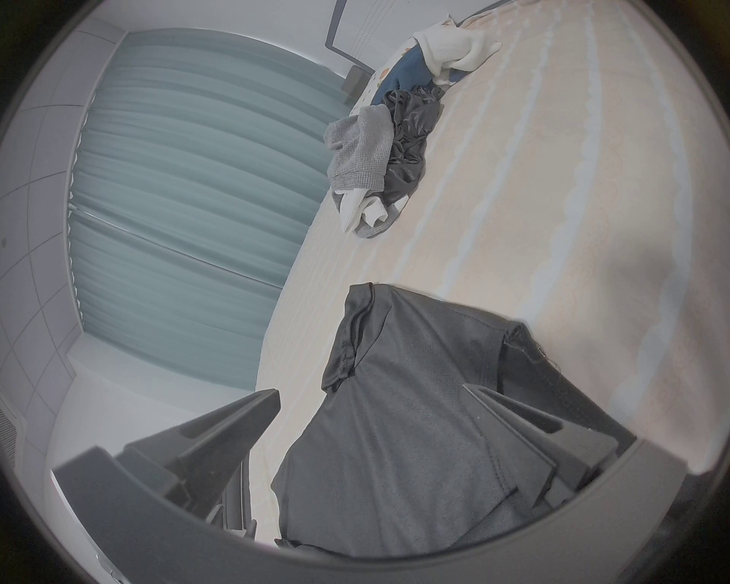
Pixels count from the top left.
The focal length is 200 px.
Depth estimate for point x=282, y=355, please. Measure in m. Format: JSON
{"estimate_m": 0.688}
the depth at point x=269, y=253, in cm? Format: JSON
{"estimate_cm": 147.3}
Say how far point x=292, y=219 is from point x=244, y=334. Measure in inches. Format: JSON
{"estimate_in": 48.8}
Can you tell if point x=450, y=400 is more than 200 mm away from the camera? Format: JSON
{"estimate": false}
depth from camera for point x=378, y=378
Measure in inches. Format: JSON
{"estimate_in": 7.9}
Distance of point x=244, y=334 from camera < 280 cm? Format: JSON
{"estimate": true}
